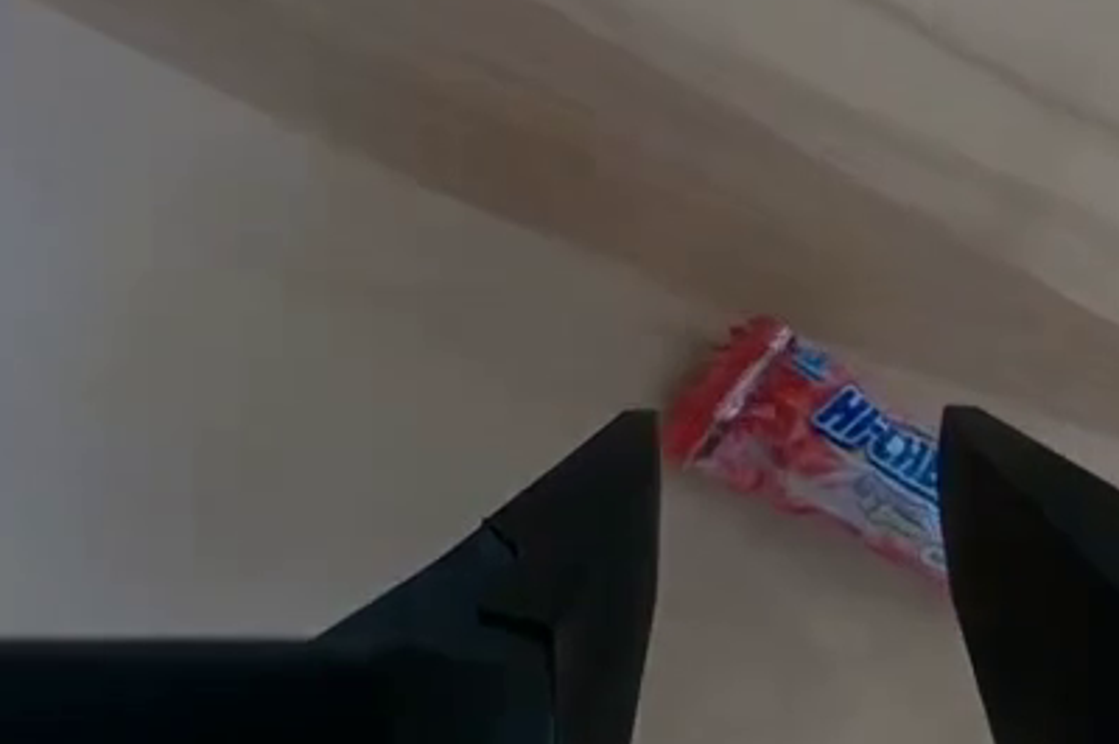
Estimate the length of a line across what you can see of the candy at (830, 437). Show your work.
Physical size ~ 2.1 cm
Opposite edges: (797, 514), (855, 381)
Size in pixels = sqrt((855 - 797)**2 + (514 - 381)**2) = 145 px
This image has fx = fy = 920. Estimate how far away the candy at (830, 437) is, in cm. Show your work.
Distance from the camera = focal length * physical size / size in pixels = 920 * 2.1 / 145 = 13.3 cm
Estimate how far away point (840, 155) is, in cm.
13.0
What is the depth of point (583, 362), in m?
0.125
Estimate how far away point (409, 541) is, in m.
0.122
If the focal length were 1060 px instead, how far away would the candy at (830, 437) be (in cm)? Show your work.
Distance from the camera = focal length * physical size / size in pixels = 1060 * 2.1 / 145 = 15.4 cm
